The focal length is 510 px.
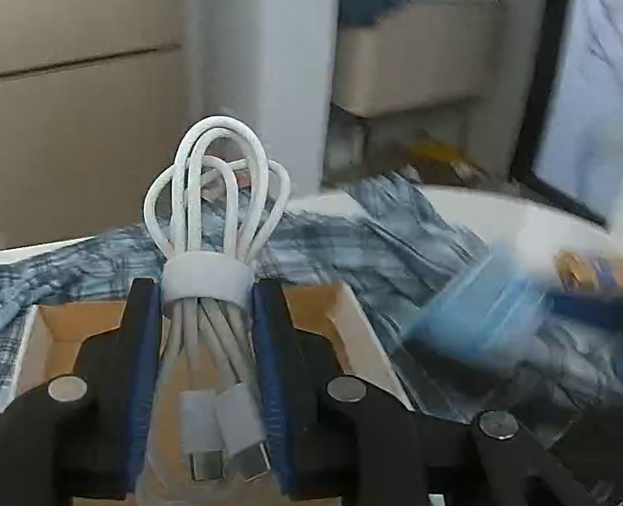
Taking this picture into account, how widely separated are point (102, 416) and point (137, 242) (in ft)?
1.29

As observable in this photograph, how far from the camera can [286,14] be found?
1260 mm

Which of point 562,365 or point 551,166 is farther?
point 551,166

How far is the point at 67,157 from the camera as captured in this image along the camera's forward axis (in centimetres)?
107.3

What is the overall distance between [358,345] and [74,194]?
1.01m

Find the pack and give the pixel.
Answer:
[476, 307]

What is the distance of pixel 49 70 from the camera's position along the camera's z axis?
93.2 cm

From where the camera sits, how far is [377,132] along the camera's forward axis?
226.4 cm

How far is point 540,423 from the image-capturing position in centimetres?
33.6

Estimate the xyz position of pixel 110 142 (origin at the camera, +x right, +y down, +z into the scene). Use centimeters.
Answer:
(-47.8, -26.1, 111.5)

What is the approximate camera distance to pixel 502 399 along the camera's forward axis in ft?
1.16

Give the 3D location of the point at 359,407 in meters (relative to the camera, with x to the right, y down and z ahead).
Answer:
(0.009, 0.026, 0.083)

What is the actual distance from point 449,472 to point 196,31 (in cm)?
177.8

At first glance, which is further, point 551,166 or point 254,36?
point 551,166

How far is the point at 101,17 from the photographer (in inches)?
36.63

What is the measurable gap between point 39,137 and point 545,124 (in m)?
1.92

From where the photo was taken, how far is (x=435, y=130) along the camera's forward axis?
243.1 cm

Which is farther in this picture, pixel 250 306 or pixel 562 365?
pixel 562 365

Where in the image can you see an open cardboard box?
(75, 332)
